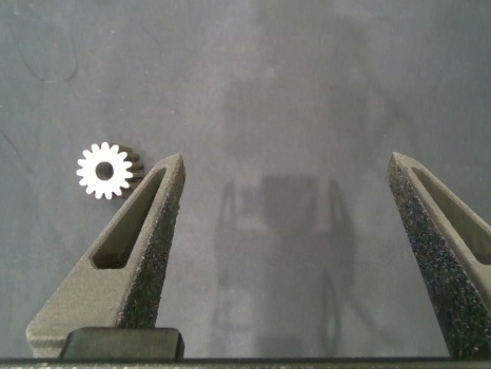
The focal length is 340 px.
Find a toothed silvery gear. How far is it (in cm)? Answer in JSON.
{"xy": [110, 172], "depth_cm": 26.4}
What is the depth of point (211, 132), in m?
0.272
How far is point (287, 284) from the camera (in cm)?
27.2
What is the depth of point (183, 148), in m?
0.273
